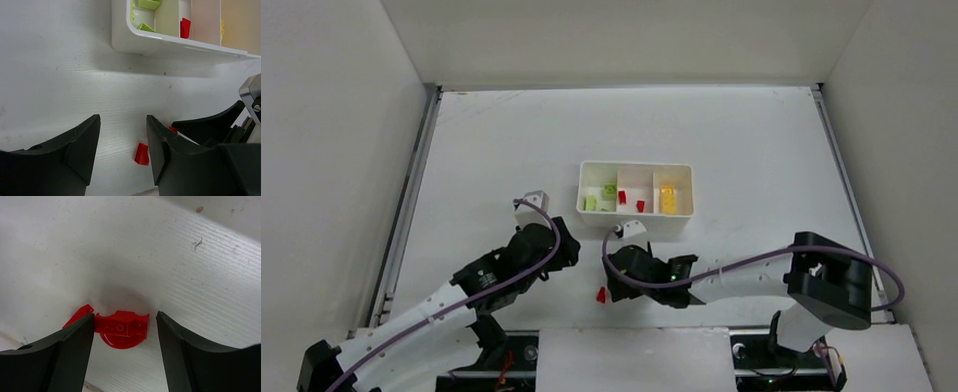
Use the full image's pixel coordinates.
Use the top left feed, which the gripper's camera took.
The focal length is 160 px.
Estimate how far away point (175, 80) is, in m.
0.30
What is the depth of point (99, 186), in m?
0.24
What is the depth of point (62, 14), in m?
0.22
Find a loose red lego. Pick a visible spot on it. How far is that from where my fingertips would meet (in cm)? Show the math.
Where the fingertips would meet: at (125, 117), depth ≈ 14.9 cm
Loose red lego: at (142, 153), depth ≈ 25.7 cm
Ahead = object depth − fingertip depth = 25.7 − 14.9 = 10.8 cm
Right of the fingertips ≈ 2.3 cm
Down from the fingertips ≈ 7.1 cm
Distance = √(ahead² + right² + down²) = √(10.8² + 2.3² + 7.1²) = 13.1 cm
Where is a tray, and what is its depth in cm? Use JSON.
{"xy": [163, 40], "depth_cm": 18.0}
